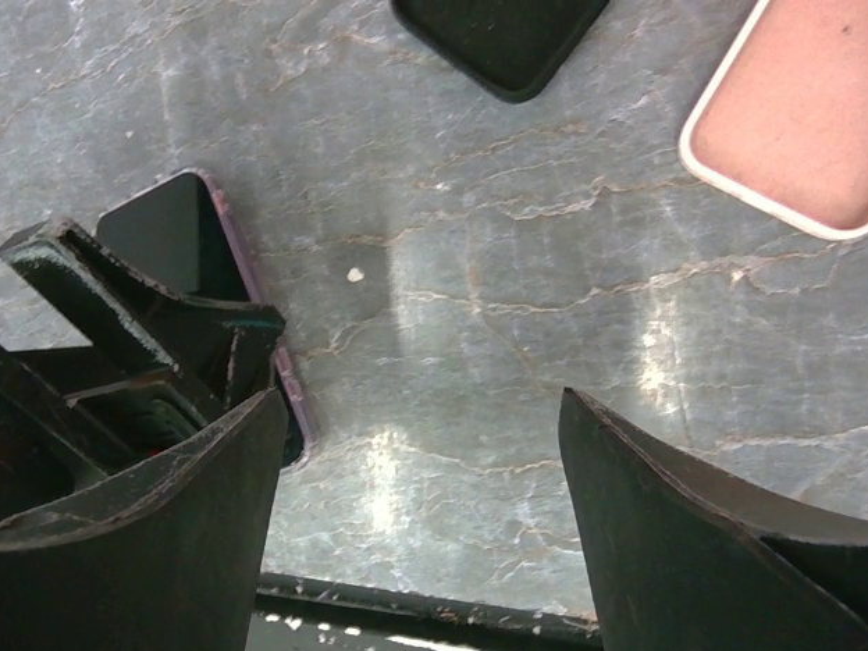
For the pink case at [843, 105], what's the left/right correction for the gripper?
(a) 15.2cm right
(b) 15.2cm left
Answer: a
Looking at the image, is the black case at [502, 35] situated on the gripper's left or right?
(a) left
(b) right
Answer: b
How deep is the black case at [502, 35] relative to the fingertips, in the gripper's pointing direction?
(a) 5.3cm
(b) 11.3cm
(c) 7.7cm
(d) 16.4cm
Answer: d
